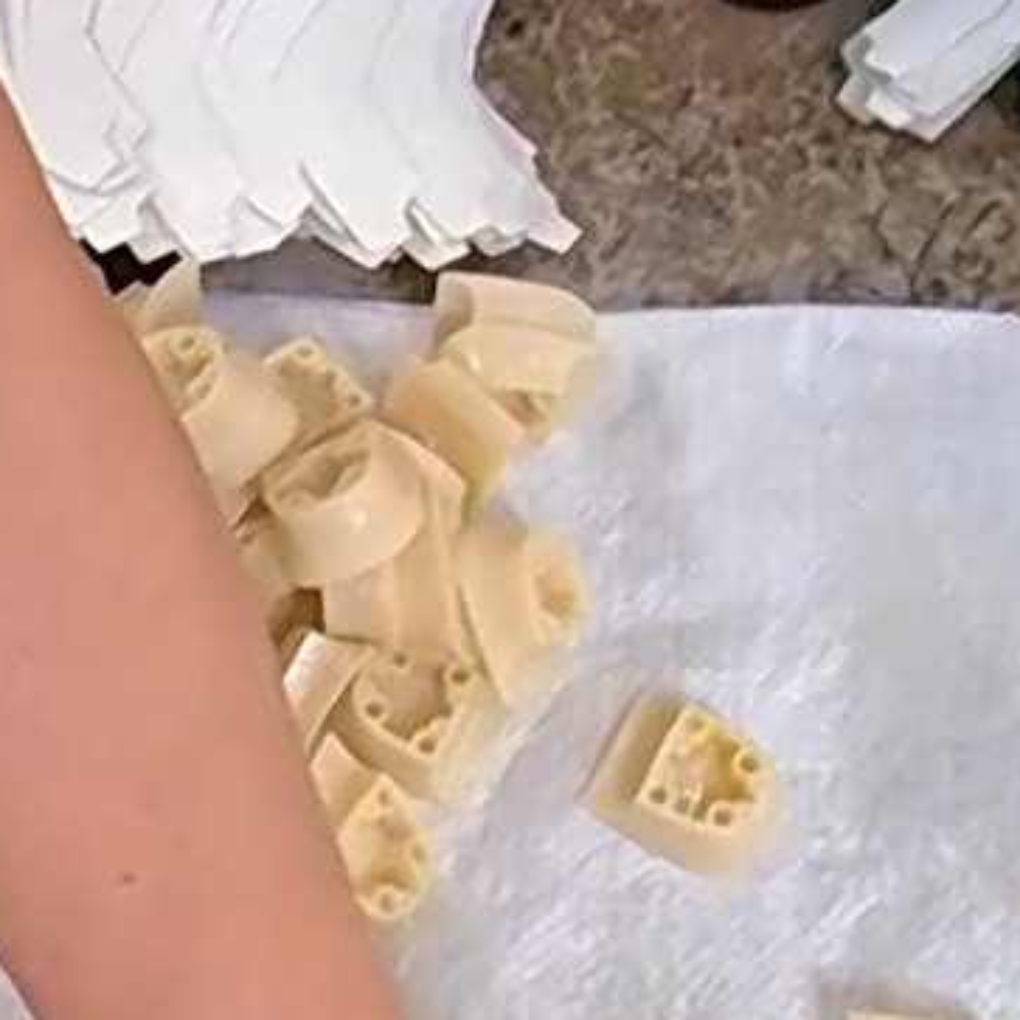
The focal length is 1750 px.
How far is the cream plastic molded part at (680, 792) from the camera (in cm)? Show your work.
Edges: (607, 741), (769, 833)
True size ≈ 4.8 cm
Apparent size = √((769 - 607)² + (833 - 741)²) = 186 px
Distance = focal length · true size / apparent size = 1750 · 4.8 / 186 = 45.2 cm
